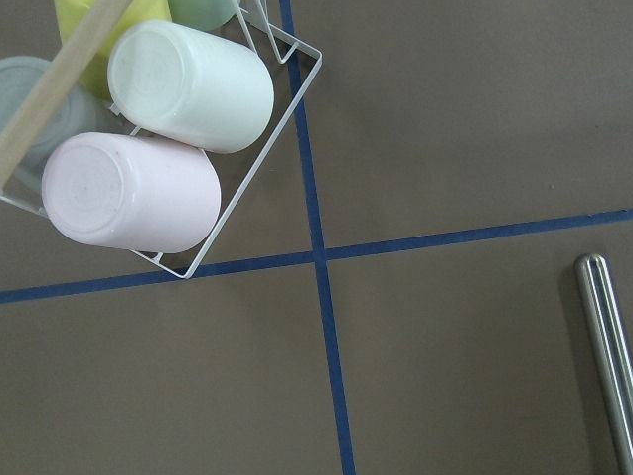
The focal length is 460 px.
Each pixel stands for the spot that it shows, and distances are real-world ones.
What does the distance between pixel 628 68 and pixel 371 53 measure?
23.3cm

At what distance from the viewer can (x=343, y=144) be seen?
40.4 centimetres

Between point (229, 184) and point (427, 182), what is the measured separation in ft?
0.56

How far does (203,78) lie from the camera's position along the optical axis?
0.805 feet

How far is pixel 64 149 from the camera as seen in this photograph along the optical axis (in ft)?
0.76

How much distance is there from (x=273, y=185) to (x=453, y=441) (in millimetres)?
256

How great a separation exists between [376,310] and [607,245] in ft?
0.67

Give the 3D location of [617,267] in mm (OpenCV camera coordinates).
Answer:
(254, 26, 389)

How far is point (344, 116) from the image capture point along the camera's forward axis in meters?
0.41

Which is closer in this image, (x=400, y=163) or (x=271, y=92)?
(x=271, y=92)

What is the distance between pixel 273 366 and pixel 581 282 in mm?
262

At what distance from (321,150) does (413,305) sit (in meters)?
0.15

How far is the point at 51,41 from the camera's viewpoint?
0.42 meters

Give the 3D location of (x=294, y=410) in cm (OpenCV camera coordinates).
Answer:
(-1.8, 14.0, 37.1)

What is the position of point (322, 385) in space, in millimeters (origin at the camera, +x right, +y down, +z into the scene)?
(5, 120, 374)

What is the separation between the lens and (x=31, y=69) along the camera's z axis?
0.781 feet

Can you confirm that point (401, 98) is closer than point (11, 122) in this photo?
No

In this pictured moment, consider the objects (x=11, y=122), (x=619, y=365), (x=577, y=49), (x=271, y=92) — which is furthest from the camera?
(x=577, y=49)

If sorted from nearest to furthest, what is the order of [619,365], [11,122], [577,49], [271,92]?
[11,122] < [271,92] < [619,365] < [577,49]

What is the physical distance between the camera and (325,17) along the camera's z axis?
422 millimetres

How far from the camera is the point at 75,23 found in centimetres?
25.4

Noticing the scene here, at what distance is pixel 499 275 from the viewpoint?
0.39 metres
